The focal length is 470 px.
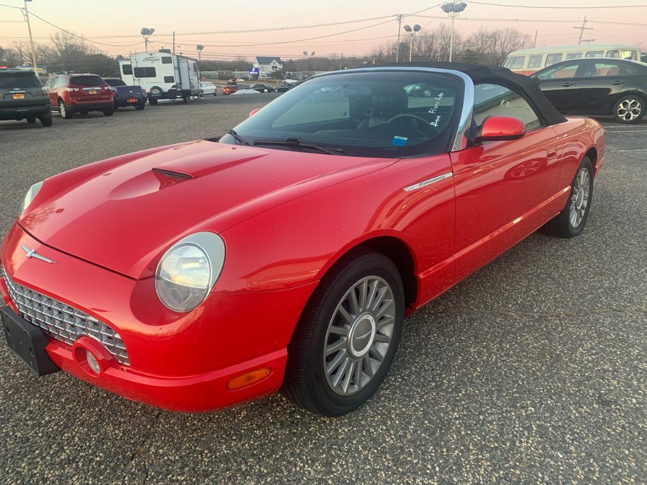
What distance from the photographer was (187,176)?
7.52ft

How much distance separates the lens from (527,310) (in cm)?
298

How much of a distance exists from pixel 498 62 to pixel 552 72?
43.1 meters

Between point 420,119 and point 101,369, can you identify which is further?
point 420,119

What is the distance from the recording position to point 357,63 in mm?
56469

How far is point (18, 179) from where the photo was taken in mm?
6840

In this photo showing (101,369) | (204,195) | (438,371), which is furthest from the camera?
(438,371)

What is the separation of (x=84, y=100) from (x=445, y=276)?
17617mm

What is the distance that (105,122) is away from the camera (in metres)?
15.9

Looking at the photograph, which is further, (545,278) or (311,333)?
(545,278)

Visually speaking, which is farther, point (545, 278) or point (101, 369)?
point (545, 278)

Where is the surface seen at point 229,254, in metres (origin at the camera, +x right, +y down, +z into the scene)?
(-0.32, 0.04, 1.61)

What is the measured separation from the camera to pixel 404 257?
2289mm

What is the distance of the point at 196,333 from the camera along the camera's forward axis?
5.04 feet

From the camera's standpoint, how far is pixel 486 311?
9.73ft

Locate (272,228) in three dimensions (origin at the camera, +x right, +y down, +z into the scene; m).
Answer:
(-0.18, -0.05, 1.70)

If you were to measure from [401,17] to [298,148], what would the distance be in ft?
180

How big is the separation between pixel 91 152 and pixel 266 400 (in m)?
8.74

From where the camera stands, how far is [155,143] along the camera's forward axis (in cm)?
1030

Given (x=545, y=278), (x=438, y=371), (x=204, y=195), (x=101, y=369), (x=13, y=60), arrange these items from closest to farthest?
(x=101, y=369) < (x=204, y=195) < (x=438, y=371) < (x=545, y=278) < (x=13, y=60)

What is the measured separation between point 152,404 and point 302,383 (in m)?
0.55

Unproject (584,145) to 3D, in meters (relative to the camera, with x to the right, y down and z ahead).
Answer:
(2.19, -0.81, 3.97)

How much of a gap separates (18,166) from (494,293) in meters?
7.95
